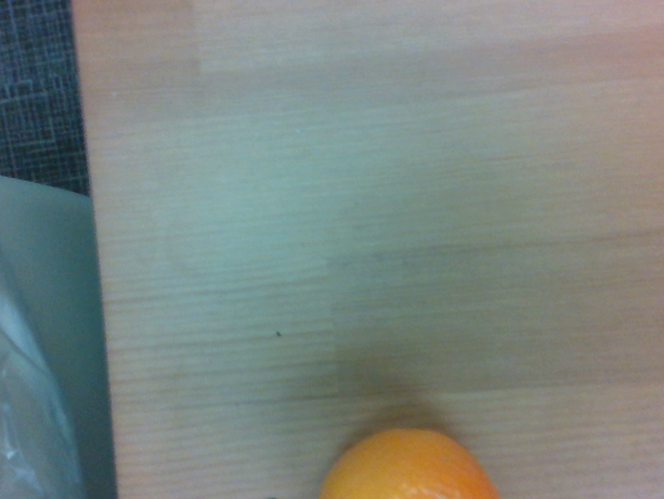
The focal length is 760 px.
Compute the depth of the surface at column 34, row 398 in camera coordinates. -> The distance between the camera and the surface at column 34, row 398 comes out to 35.2 cm.
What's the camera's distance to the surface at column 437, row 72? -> Looking through the camera, the surface at column 437, row 72 is about 23.4 cm away.
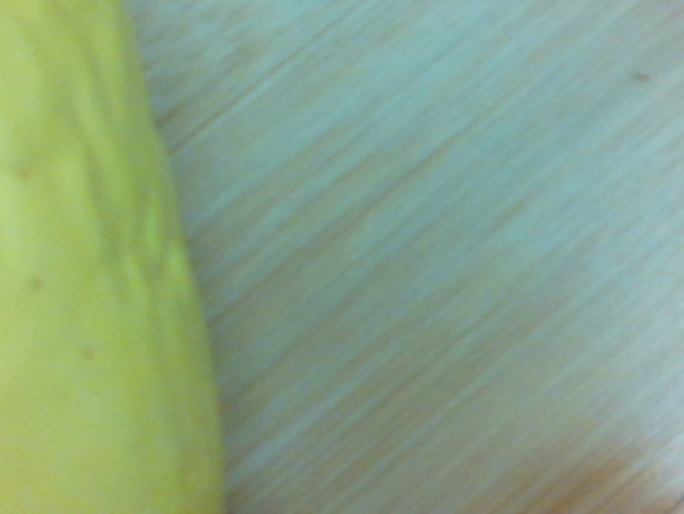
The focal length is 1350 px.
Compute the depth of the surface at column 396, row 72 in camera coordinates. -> The distance between the camera and the surface at column 396, row 72 comes out to 15.6 cm.
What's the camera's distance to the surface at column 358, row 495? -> Looking through the camera, the surface at column 358, row 495 is about 15.7 cm away.
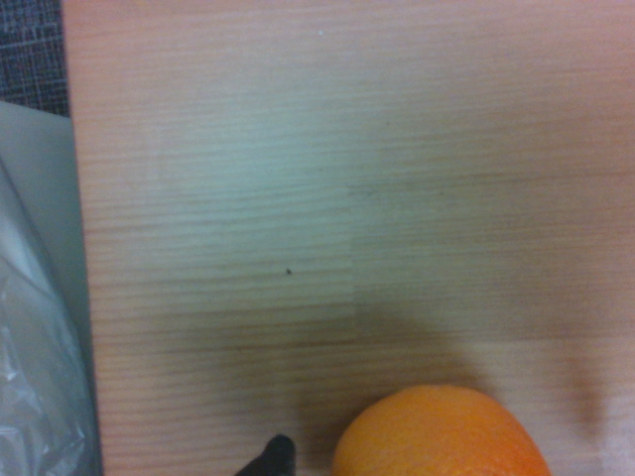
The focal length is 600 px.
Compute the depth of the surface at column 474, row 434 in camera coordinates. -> The distance between the camera and the surface at column 474, row 434 comes out to 12.0 cm.
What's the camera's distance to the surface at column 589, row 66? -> Looking through the camera, the surface at column 589, row 66 is about 15.4 cm away.
